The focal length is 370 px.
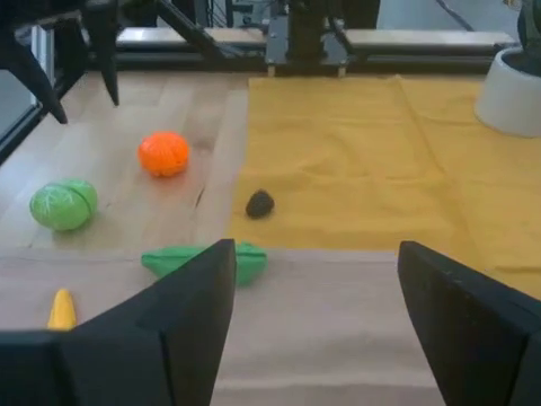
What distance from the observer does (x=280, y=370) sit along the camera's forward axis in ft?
0.803

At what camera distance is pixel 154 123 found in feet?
1.554

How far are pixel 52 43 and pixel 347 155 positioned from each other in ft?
1.458

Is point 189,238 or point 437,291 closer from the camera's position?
point 437,291

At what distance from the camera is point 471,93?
52.1cm

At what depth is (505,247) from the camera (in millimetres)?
316

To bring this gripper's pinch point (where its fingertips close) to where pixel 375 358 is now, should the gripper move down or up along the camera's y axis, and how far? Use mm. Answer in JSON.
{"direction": "down", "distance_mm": 88}

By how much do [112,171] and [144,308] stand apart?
0.371 meters

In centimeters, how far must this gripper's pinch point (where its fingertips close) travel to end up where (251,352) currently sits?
17.0

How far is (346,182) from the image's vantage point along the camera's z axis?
38.3 cm

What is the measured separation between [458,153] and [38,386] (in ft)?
1.492

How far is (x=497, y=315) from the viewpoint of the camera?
6.2cm

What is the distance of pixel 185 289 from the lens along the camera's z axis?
75 mm

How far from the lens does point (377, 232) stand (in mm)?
331

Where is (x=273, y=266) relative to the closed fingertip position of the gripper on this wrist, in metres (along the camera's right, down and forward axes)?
(-0.012, 0.035, 0.198)

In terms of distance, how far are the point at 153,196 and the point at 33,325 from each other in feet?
0.490

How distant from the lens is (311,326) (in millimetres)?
267

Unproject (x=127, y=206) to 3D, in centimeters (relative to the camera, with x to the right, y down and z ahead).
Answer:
(-13.8, 0.4, 36.2)

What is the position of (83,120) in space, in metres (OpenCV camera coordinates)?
(-0.241, -0.108, 0.483)

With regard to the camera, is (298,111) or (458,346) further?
(298,111)

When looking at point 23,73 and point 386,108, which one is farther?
point 386,108

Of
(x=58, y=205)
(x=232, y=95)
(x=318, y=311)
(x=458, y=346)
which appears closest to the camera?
(x=458, y=346)

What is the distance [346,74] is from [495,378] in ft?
1.829

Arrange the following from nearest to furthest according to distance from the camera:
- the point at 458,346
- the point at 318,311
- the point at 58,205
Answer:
the point at 458,346
the point at 318,311
the point at 58,205

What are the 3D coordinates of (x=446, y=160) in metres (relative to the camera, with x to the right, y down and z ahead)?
(0.200, -0.048, 0.407)

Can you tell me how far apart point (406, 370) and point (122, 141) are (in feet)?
1.259

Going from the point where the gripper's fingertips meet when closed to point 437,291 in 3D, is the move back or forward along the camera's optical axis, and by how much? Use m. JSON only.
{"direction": "back", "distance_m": 0.027}
